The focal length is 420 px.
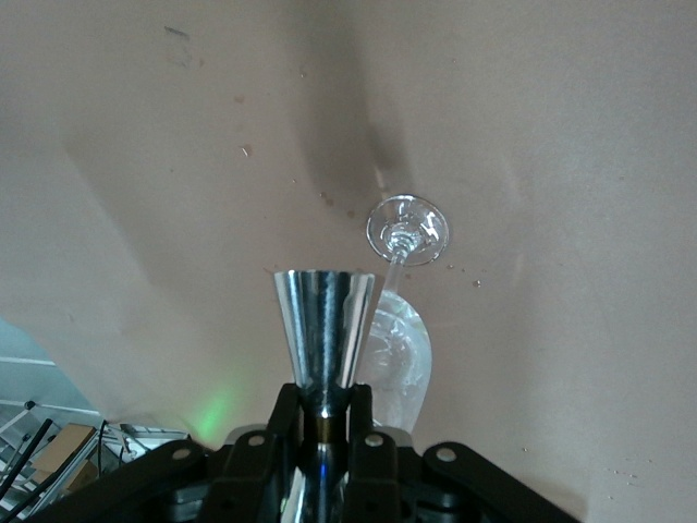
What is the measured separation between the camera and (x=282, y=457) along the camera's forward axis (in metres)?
0.123

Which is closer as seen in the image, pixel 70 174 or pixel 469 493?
pixel 469 493

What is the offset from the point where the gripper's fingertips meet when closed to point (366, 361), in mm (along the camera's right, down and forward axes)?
(19, -6, 85)

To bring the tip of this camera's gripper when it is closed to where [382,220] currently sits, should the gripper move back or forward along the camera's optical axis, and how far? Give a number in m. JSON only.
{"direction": "forward", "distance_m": 0.191}

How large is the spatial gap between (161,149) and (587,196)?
348 mm

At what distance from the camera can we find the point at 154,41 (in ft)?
1.031

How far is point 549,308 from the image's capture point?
1.193 feet

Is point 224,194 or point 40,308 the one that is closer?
point 224,194

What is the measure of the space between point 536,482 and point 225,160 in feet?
1.727

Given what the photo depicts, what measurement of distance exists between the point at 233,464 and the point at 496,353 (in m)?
0.354

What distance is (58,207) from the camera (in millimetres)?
456

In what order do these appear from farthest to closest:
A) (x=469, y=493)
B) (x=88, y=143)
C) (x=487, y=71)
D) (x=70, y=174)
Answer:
1. (x=70, y=174)
2. (x=88, y=143)
3. (x=487, y=71)
4. (x=469, y=493)

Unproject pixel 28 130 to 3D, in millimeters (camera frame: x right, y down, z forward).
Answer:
(-308, -130, 399)

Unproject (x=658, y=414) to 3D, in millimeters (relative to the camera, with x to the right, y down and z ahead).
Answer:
(296, 143, 404)

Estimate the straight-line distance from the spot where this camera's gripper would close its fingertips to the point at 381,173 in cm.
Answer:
21.6

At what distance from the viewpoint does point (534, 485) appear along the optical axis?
53.4cm

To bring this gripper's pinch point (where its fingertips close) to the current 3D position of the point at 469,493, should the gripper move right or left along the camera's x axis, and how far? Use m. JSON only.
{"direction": "right", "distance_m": 0.037}

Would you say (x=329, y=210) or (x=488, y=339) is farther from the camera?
(x=488, y=339)

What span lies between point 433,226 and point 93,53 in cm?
30.6

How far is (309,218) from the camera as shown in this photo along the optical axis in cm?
37.5

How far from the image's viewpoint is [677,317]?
0.335m

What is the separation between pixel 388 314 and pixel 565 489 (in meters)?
0.448

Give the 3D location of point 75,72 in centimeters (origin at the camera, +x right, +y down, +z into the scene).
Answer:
(-23.0, -16.1, 34.8)

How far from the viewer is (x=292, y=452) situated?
13.5 centimetres

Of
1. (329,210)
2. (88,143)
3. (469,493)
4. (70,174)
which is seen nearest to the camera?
(469,493)

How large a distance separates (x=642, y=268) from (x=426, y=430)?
1.040 ft

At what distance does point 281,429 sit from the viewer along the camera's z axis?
12.7 cm
